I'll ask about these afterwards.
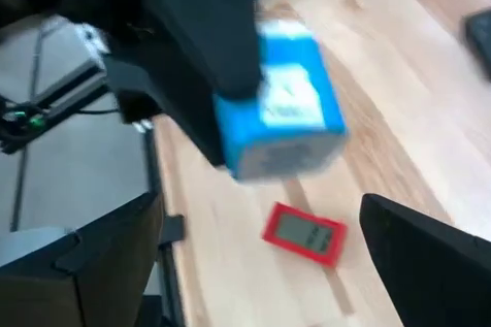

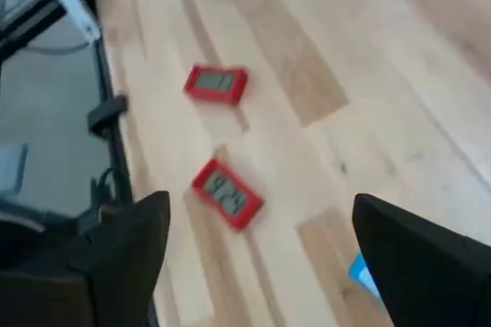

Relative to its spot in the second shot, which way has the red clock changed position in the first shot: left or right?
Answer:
right
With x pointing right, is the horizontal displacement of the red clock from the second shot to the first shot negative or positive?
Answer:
positive
